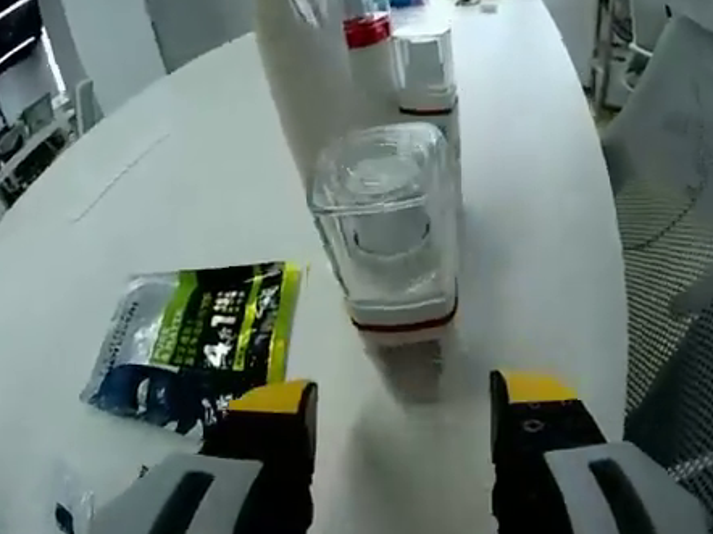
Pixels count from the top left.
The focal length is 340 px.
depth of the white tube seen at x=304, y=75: 10.6cm
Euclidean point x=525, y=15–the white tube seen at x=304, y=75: 90.8cm
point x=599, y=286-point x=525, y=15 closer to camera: point x=599, y=286
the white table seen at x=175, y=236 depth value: 26.9cm
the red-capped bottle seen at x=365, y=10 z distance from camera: 13.0cm
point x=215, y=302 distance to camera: 21.0cm
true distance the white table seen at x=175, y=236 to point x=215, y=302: 10.2cm
